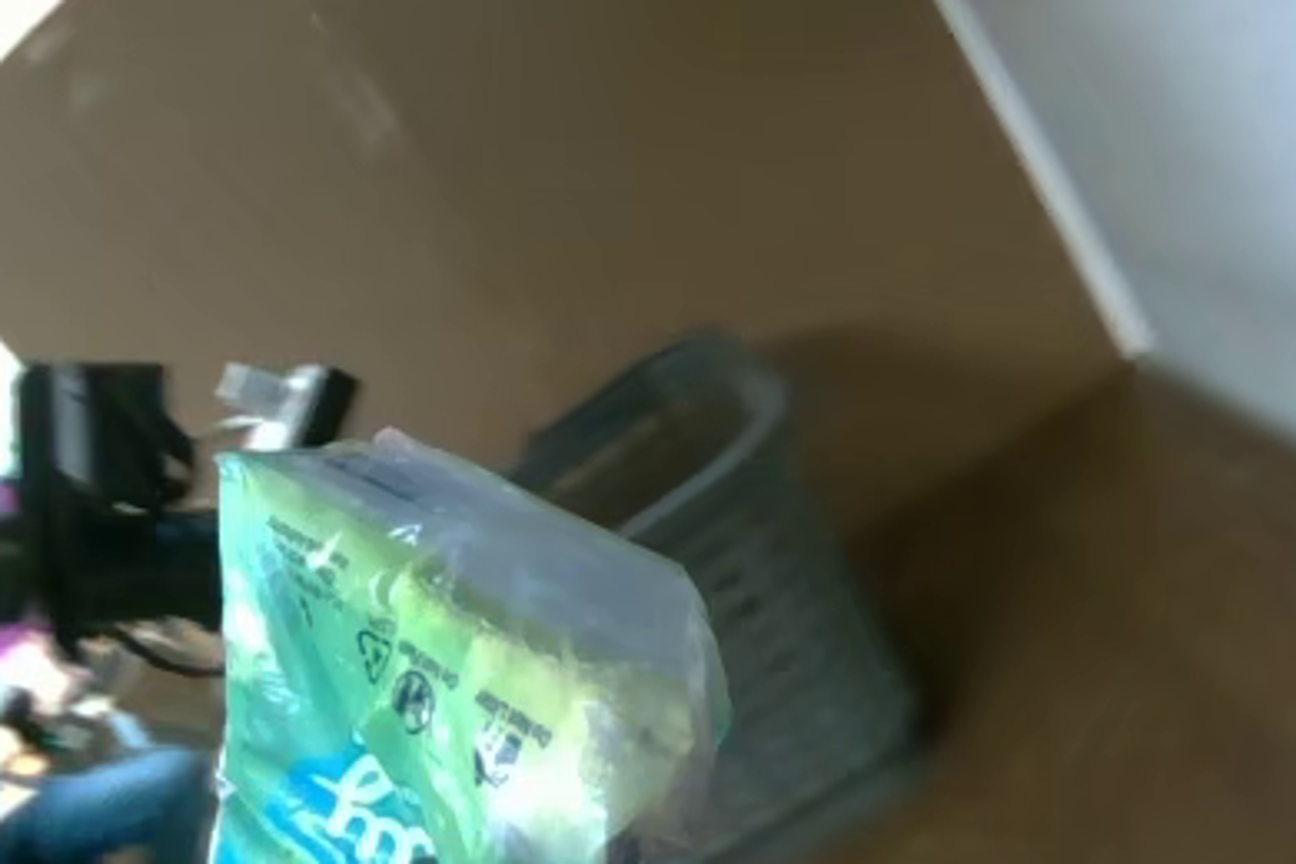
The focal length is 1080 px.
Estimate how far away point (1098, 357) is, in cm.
92.7
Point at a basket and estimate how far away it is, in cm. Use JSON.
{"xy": [835, 736], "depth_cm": 68.6}
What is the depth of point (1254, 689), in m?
0.596
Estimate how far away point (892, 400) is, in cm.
93.1
